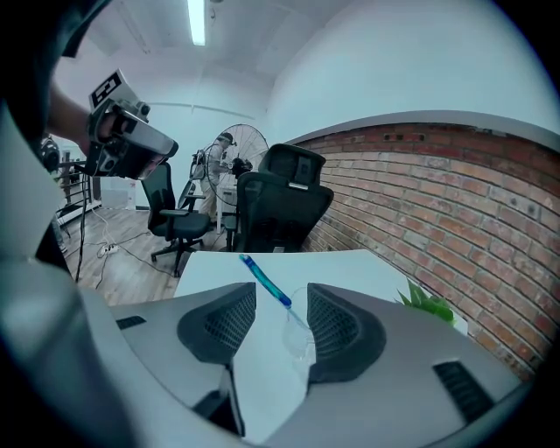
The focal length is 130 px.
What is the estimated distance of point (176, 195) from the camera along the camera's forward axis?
7.413 ft

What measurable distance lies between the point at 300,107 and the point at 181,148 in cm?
231.9

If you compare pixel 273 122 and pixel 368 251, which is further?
pixel 273 122

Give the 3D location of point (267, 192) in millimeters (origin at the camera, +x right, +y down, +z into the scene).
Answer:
(-67, -138, 601)

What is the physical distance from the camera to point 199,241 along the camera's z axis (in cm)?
162.1

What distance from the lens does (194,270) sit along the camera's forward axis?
0.296m

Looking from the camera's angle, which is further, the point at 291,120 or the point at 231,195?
the point at 231,195

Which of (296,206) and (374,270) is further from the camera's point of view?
(296,206)

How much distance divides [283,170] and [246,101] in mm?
2762

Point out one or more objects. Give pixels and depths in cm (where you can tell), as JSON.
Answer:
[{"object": "blue star stick", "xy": [262, 278], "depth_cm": 32.5}, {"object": "clear cup", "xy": [297, 331]}]

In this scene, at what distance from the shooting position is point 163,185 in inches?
42.05

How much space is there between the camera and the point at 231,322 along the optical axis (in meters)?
0.069

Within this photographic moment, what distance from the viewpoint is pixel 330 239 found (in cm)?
91.7

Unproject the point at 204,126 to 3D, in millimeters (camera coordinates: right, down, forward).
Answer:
(-1494, -1846, 2028)

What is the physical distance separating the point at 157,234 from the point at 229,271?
1167mm

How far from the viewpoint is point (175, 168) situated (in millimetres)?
2095

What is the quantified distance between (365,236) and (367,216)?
113 millimetres

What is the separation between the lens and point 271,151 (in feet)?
1.887
